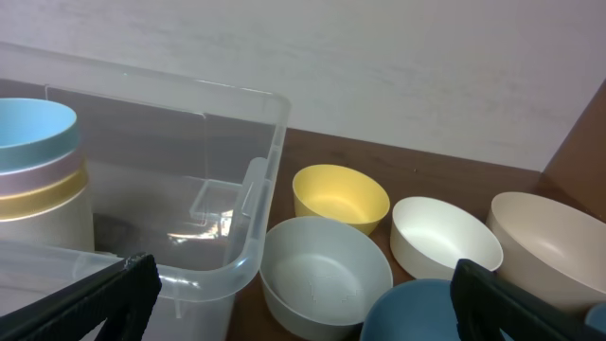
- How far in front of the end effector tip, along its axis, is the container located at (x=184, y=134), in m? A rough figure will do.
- Approx. 0.27m.
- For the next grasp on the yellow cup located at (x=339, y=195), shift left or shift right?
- Right, I think.
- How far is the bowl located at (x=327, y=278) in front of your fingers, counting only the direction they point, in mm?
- 160mm along the approach axis.
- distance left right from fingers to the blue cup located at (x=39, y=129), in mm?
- It's 187mm left.
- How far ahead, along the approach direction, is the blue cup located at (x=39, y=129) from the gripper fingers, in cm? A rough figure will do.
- The blue cup located at (x=39, y=129): 14cm.
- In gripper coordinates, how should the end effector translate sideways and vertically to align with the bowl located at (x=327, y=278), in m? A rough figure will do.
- The in-plane displacement from the gripper axis to the bowl located at (x=327, y=278) amounts to 0.03m right and 0.15m down.
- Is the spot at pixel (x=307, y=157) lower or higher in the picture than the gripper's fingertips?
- The spot at pixel (x=307, y=157) is higher in the picture.
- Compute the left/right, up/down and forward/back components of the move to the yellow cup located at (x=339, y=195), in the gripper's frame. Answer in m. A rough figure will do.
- Move the gripper 0.05m right, 0.14m down and 0.30m forward.
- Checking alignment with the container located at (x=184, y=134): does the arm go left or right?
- My answer: left.
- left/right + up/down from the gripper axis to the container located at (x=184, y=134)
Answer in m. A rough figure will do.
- In the tool frame, pointing the fingers straight at the container located at (x=184, y=134) calls for a shift of 0.14m left and 0.04m down.
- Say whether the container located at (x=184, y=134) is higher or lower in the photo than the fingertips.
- In the photo, the container located at (x=184, y=134) appears higher than the fingertips.
